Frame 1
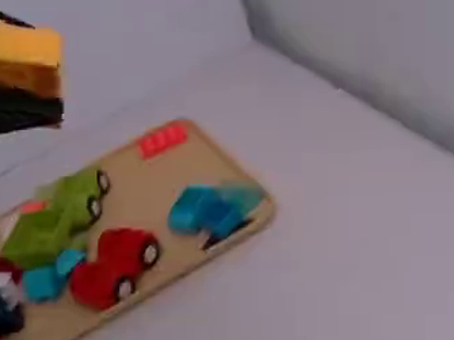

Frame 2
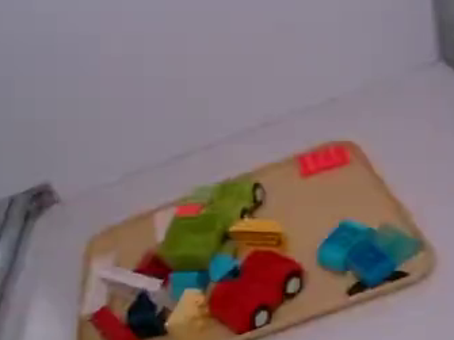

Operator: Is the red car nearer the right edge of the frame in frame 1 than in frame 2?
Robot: no
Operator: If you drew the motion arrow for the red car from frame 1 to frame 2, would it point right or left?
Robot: right
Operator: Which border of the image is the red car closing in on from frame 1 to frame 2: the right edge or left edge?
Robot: right edge
